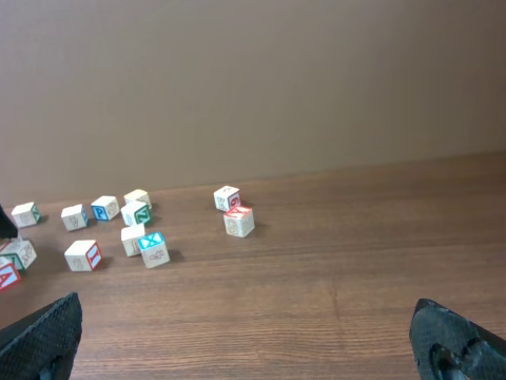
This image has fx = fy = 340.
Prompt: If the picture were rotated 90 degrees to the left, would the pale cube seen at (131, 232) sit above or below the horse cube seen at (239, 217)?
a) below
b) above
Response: a

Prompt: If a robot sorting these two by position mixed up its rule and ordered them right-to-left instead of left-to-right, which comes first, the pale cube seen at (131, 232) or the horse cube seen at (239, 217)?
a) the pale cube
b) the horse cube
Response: b

